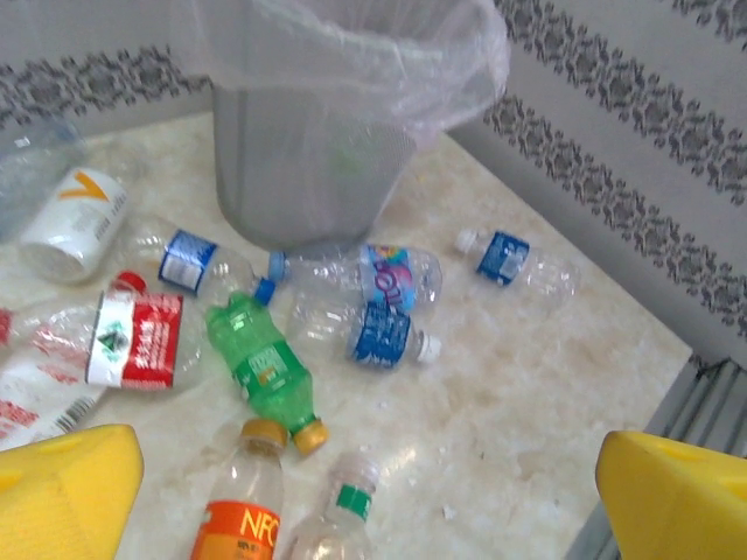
<question>Held up as a printed transparency and seen from its printed side, which side of the red-label bottle at 134,338 would the green bottle at 263,368 be on, left or right?</question>
<answer>right</answer>
<question>Which way would you flick the green bottle at 263,368, left or right from the camera's view, to widen its gap to the red-label bottle at 134,338?</question>
<answer>right</answer>
